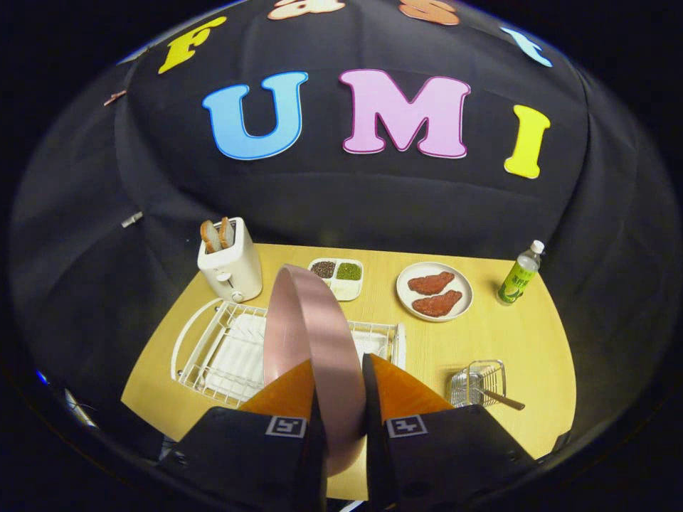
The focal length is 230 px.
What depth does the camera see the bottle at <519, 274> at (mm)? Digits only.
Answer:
436
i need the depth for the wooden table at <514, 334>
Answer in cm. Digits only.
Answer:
42.0
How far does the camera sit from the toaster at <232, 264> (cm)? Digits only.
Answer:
47.3
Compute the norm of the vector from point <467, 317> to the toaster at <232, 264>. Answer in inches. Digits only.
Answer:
22.1
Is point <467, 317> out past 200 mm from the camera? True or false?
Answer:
true
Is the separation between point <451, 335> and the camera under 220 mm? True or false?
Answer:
false
